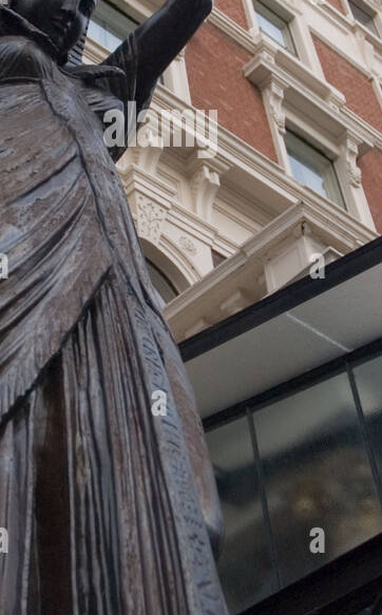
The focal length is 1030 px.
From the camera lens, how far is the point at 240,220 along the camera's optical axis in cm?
1309

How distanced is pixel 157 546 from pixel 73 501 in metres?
0.15

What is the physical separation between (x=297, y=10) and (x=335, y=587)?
15.5m

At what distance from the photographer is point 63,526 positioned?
60.4 inches

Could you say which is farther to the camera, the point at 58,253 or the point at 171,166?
the point at 171,166

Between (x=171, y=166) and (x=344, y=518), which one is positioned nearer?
(x=344, y=518)

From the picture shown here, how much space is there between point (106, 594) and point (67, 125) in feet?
3.41

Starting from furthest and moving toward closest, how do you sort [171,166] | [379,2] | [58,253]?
[379,2]
[171,166]
[58,253]

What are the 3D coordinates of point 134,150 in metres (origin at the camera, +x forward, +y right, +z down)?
(11.97, -0.66, -1.84)

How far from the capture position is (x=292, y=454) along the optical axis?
6.23 m

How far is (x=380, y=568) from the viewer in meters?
5.16

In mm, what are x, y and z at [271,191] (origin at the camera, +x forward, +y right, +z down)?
(13406, 1050, -1513)

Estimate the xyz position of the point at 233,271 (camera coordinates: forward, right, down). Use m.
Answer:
(8.91, 0.37, -0.31)

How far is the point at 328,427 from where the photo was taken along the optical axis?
626cm

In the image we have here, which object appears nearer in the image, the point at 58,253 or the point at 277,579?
the point at 58,253

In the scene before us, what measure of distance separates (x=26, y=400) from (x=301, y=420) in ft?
16.2

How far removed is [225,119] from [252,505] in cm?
913

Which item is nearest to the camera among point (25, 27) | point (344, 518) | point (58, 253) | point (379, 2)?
point (58, 253)

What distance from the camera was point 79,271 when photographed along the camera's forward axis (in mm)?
1767

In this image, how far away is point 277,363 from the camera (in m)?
6.54

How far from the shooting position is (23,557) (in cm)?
146

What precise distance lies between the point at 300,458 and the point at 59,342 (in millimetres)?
4704

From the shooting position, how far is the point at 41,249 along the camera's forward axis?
5.82 feet
